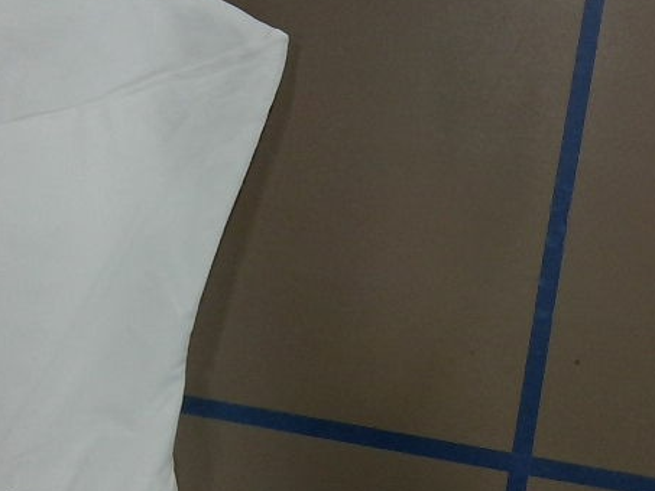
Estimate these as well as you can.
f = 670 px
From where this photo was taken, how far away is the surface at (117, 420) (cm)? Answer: Roughly 36 cm.
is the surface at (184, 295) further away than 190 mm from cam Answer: yes
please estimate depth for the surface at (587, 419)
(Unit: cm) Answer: Depth: 34 cm.
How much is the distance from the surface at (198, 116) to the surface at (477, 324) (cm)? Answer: I'd say 19 cm.
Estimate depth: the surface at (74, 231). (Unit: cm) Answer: About 37 cm from the camera.
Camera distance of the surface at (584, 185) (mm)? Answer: It's roughly 346 mm from the lens.
